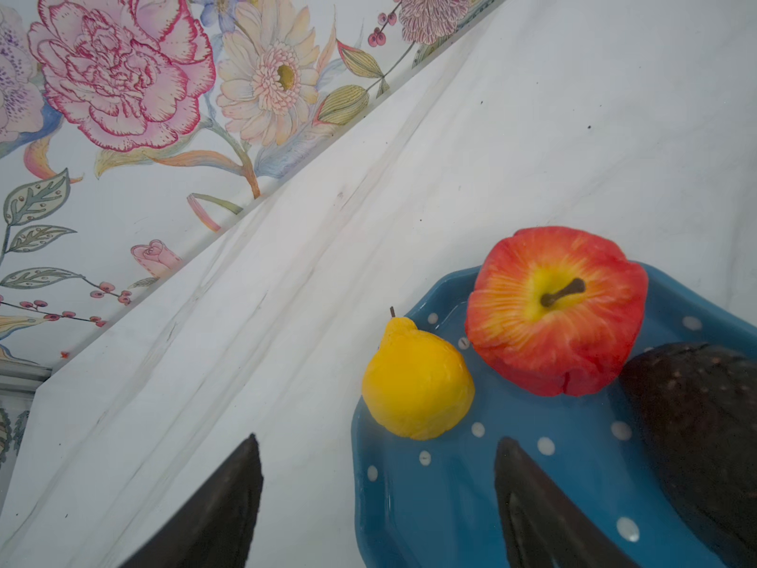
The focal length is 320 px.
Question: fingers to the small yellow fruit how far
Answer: 50 mm

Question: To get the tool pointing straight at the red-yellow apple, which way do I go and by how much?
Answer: right: 66 mm and up: 31 mm

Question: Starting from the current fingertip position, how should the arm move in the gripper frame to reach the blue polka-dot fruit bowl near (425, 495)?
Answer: right: 25 mm, down: 83 mm and forward: 38 mm

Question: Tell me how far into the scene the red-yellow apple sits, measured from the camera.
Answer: 115 mm

